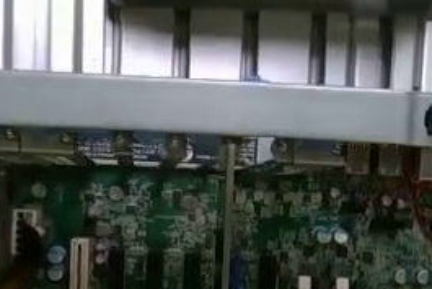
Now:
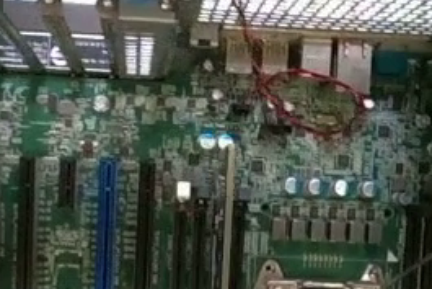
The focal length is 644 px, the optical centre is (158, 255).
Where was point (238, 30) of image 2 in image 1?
hidden
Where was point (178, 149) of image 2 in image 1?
[294, 241]
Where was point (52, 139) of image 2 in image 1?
[176, 232]
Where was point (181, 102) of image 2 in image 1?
[298, 196]
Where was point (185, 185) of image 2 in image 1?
[306, 279]
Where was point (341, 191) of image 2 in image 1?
out of view
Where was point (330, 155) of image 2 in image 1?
out of view
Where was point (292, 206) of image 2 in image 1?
out of view
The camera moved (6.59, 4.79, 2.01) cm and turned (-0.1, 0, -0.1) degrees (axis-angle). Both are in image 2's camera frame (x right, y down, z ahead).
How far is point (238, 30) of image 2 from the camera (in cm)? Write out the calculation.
In image 1: hidden, so can't triangulate
Depth ≈ 30.4 cm
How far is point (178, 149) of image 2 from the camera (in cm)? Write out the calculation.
In image 1: (294, 241)
Lens distortion: small
Corrected for the turn = (294, 241) rotated by (0.1, 0, 0.1) degrees = (294, 240)
Parallax in x = 294 - 178 = 116 px
Pixels from centre = 294 - 158 = 136 px
Depth = (focal length · move right - pixels from centre · move ahead) / parallax = (644 · 6.59 - 136 · 2.01) / 116 = (4243.96 - 273.36) / 116 = 3970.6 / 116 = 34.2 cm
